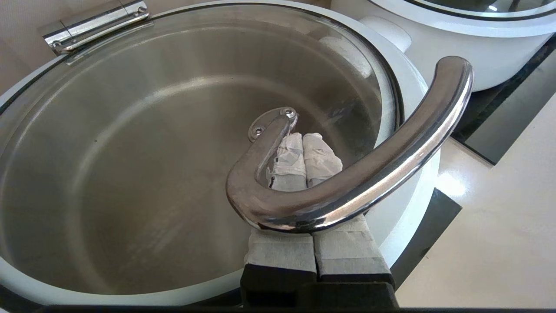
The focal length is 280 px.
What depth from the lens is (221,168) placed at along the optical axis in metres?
0.32

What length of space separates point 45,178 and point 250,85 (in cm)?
22.8

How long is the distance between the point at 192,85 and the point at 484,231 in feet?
1.32

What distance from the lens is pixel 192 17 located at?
32.1 centimetres

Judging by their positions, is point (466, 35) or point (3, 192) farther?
point (466, 35)

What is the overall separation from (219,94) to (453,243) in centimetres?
33.7

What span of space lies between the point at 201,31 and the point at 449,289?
1.311ft

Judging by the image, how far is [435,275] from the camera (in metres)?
0.31

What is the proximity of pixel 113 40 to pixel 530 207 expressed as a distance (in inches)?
21.46

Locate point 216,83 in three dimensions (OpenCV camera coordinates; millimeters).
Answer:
(-79, -98, 358)

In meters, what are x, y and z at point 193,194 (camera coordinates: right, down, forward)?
(-0.094, 0.037, 0.311)

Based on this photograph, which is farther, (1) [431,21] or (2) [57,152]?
(1) [431,21]

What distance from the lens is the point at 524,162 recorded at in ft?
1.27

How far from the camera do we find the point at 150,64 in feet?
1.07

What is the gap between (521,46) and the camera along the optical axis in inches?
14.62

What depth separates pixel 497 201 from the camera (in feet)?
1.18

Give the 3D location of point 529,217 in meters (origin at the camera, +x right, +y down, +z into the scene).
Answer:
(0.314, 0.071, 0.349)

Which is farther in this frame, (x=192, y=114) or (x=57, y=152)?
(x=192, y=114)

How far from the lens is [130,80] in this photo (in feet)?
1.05

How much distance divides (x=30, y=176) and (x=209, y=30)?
0.738 ft

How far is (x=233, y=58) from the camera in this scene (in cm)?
34.0
